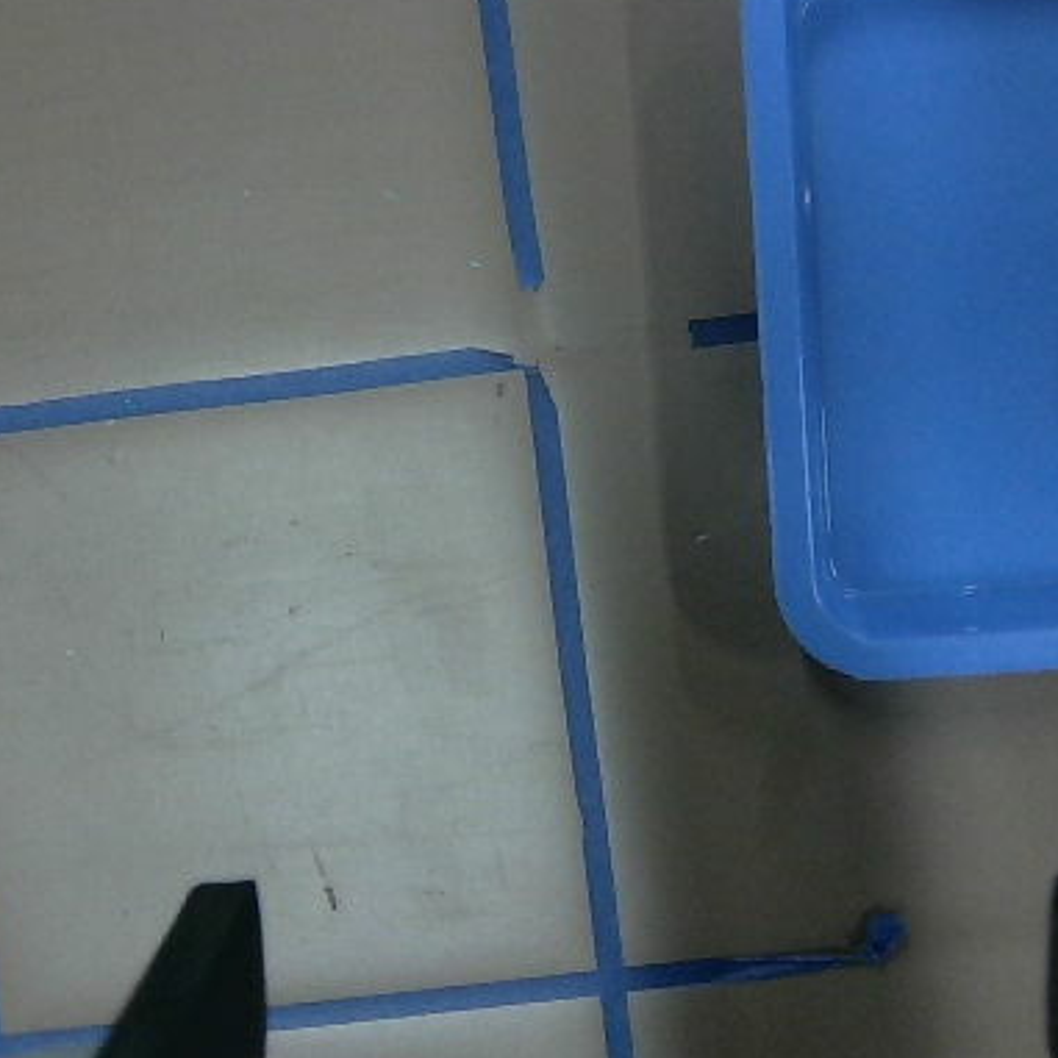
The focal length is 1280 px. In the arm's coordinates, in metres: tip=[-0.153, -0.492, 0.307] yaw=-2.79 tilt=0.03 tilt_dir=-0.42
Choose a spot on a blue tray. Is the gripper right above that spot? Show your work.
Blue tray: pixel (1014, 79)
Where the gripper would land: (613, 511)
Offset right in the image ≈ 0.143 m
Offset up in the image ≈ 0.154 m
Image right, in the arm's axes = (cos(yaw), sin(yaw)) = (cos(-2.79), sin(-2.79)) = (-0.939, -0.344)
Image up, in the arm's axes = (-sin(yaw), cos(yaw)) = (0.344, -0.939)
Move = offset right · image right + offset up · image up = 0.143 · (-0.939, -0.344) + 0.154 · (0.344, -0.939) = (-0.081, -0.194) m
Target = tip + move = (-0.153, -0.492) + (-0.081, -0.194) = (-0.234, -0.686) m
Distance to move = √((-0.081)² + (-0.194)²) = 0.210 m
Lined up (within 0.02 m)? 0.210 ≥ 0.02, so no
